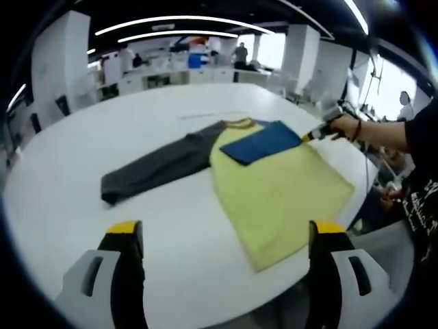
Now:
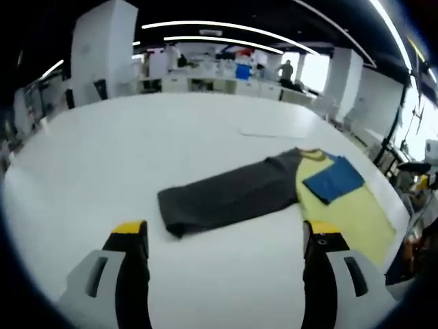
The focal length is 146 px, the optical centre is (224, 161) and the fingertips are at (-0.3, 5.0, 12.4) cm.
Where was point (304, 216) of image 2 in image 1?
[214, 178]
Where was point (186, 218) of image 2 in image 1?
[112, 189]
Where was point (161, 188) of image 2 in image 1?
[107, 173]
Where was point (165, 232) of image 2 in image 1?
[104, 204]
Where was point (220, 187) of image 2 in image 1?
[144, 164]
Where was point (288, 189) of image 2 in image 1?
[201, 157]
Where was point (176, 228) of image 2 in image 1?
[108, 198]
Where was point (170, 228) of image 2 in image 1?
[104, 199]
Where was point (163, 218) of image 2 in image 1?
[101, 194]
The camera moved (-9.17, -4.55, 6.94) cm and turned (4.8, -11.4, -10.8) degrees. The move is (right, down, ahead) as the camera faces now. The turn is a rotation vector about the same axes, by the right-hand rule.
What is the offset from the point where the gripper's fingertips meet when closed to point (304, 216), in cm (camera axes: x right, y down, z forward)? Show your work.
Same point in image 1: (214, 178)
Lens distortion: too large to triangulate
Depth ~ 23.5 cm
Right of the camera ~ 15.3 cm
Down from the camera ~ 10.6 cm
Offset = (right, down, depth) - fingertips = (15.3, 10.6, 23.5) - (-0.3, 5.0, 12.4) = (15.6, 5.6, 11.1) cm
Would the fingertips close on that exact spot? no
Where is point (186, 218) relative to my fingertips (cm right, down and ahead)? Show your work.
Same point in image 1: (112, 189)
Lens distortion: too large to triangulate
Depth ~ 20.0 cm
Right of the camera ~ -5.7 cm
Down from the camera ~ 8.5 cm
Offset = (right, down, depth) - fingertips = (-5.7, 8.5, 20.0) - (-0.3, 5.0, 12.4) = (-5.4, 3.5, 7.6) cm
Would the fingertips close on that exact spot? no
